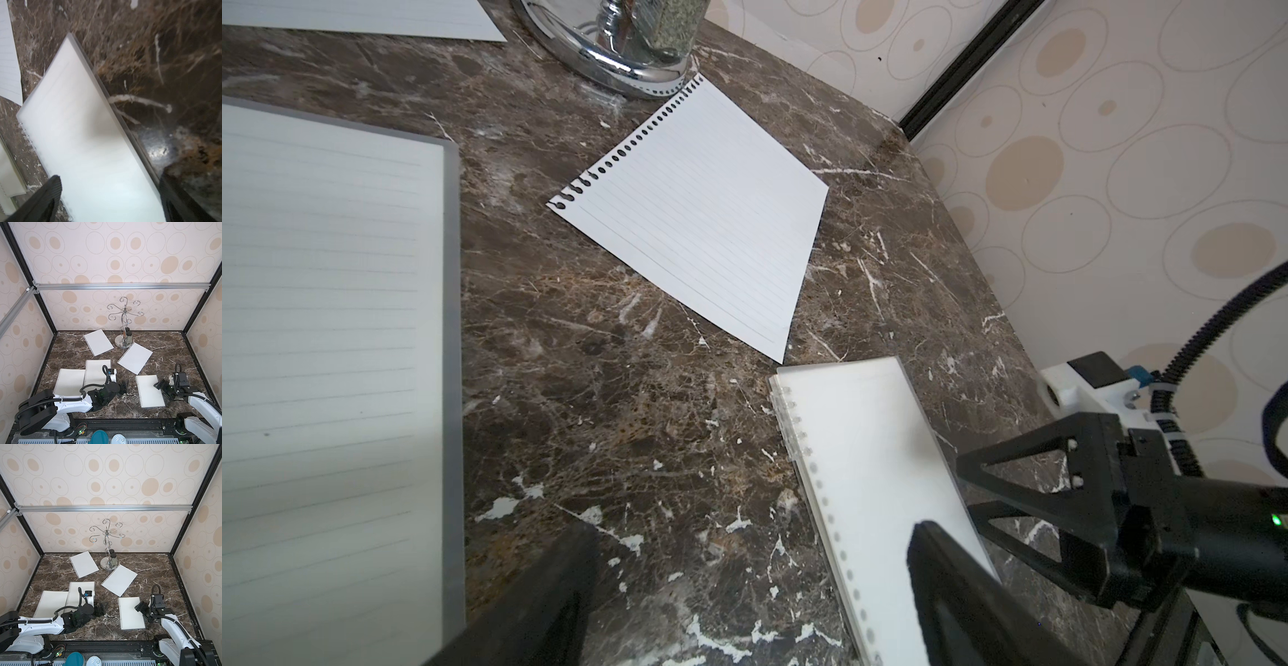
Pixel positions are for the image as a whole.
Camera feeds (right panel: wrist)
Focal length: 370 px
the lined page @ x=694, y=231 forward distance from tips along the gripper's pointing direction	22 cm
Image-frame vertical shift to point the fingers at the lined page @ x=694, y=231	up
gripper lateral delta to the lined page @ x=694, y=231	4 cm to the left
